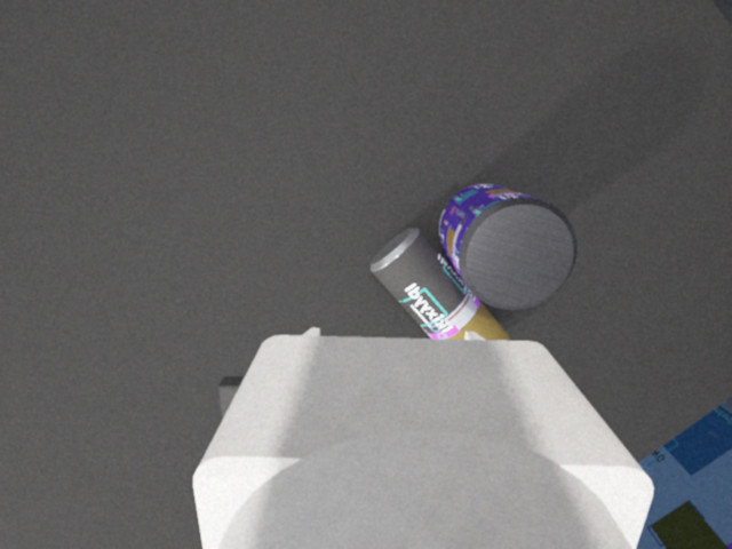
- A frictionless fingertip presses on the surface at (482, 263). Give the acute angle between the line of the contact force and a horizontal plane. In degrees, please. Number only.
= 90
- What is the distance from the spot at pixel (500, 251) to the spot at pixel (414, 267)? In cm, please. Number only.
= 8
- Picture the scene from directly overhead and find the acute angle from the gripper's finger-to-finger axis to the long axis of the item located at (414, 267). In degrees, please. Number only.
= 48
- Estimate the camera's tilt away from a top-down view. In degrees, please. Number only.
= 17
